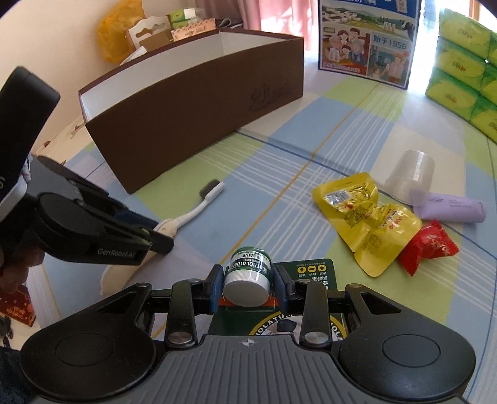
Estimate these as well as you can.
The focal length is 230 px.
Input: Judging by the image, which way, down or up, should the brown box @ column 198, row 105 go to reach the red candy @ column 429, row 246?
Output: Down
Input: Along the camera's depth axis, is the green-and-white lip salve jar @ column 248, row 273 closer or farther than the brown box @ column 198, row 105?
Output: Closer
Input: To put the brown box @ column 198, row 105 where the red candy @ column 429, row 246 is, should it go right or left in the photo?
Output: Right
